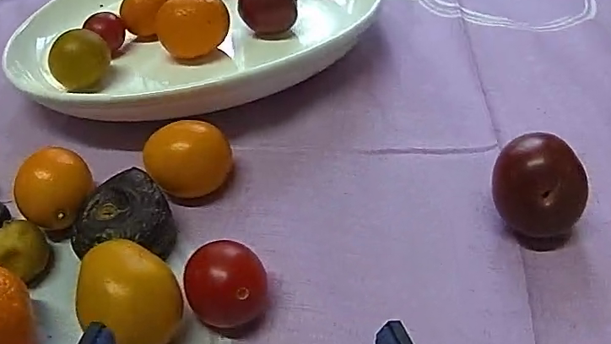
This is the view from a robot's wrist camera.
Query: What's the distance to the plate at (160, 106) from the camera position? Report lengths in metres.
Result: 0.244
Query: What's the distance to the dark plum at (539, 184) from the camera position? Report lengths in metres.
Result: 0.170
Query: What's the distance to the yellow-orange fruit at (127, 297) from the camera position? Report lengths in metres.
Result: 0.161
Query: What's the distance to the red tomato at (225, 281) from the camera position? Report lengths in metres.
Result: 0.169
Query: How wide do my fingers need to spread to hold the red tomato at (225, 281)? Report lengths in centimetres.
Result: 2.8
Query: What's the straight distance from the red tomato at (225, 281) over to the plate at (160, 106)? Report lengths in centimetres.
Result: 10.9
